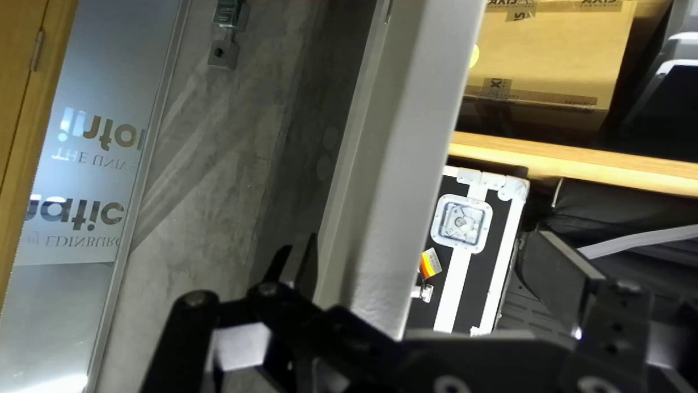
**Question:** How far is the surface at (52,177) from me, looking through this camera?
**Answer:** 114.8 centimeters

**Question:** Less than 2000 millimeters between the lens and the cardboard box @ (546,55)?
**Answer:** yes

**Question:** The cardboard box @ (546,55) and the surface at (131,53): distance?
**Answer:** 123.5 centimeters

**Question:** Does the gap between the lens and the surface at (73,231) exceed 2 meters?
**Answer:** no

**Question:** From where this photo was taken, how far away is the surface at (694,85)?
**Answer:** 64.1 centimeters

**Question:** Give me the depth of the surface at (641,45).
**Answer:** 77.7 centimeters

